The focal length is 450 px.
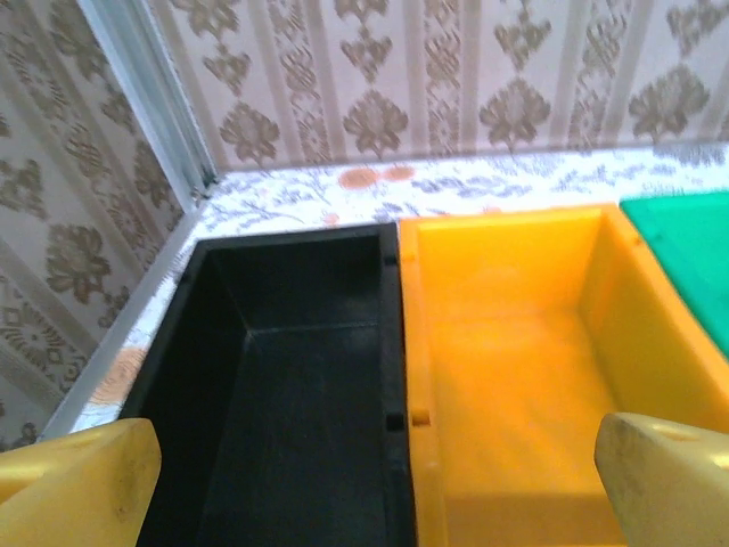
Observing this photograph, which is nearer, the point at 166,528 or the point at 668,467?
the point at 668,467

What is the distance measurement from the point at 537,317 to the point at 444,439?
4.06 inches

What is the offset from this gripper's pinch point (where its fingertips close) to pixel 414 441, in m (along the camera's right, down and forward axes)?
(0.015, 0.026, 0.066)

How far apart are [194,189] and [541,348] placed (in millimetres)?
406

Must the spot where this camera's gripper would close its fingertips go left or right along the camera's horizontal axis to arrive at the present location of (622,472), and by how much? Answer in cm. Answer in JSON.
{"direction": "right", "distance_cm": 4.7}

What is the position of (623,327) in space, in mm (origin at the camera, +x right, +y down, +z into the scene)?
(131, 27, 226)

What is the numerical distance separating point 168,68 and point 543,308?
16.41 inches

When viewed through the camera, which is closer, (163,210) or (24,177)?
(24,177)

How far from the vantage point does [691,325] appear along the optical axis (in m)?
0.180

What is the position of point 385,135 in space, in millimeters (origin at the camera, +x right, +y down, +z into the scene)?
(18, -150, 477)

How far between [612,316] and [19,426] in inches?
15.72

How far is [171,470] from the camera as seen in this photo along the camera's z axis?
20.5 centimetres

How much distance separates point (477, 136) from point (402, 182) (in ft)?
0.359

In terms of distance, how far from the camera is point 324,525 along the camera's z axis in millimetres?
213

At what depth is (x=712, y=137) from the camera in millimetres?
437

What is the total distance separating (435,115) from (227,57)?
0.216 m

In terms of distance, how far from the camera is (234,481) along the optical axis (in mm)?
234

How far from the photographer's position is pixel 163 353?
0.206 metres

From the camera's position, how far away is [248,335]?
0.996 feet

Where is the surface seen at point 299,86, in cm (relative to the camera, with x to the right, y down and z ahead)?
(-7.0, -19.1, 44.9)

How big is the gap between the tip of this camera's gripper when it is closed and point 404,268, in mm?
137

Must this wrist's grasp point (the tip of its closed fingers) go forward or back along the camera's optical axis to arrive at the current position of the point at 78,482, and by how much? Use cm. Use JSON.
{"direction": "back", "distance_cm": 2.4}

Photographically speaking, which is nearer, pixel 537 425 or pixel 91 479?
pixel 91 479

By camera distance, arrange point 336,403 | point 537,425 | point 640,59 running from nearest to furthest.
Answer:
point 537,425 → point 336,403 → point 640,59

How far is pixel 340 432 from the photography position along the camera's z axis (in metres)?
0.247

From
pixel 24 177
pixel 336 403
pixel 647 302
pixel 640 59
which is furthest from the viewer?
pixel 640 59

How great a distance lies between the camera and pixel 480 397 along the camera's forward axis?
0.251 meters
